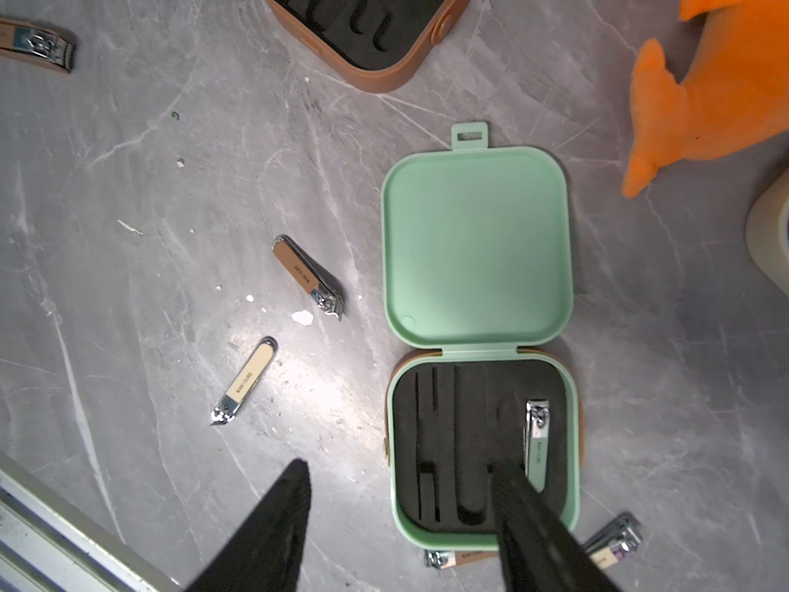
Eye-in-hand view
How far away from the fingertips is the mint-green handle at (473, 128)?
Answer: About 18.1 centimetres.
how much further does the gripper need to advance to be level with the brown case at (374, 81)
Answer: About 15.5 centimetres.
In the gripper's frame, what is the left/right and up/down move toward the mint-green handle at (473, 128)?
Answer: Right: 5.1 centimetres, up: 8.1 centimetres.
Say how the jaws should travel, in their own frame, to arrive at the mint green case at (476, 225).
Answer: Right: 5.5 centimetres, up: 3.1 centimetres, forward: 13.5 centimetres.
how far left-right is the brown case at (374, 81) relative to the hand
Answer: Left: 0.7 centimetres.
